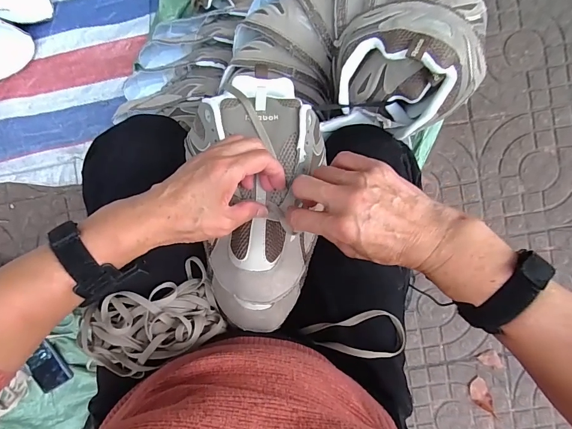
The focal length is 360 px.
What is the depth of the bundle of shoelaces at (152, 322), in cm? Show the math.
Edges: (86, 355), (211, 286)
Physical size ≈ 16.0 cm
Apparent size = √((211 - 86)² + (355 - 286)²) = 143 px
Depth = focal length · physical size / apparent size = 360 · 16.0 / 143 = 40.3 cm
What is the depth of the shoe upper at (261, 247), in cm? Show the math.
Edges: (251, 76), (251, 331)
Physical size ≈ 27.4 cm
Apparent size = 331 - 76 = 255 px
Depth = focal length · physical size / apparent size = 360 · 27.4 / 255 = 38.7 cm
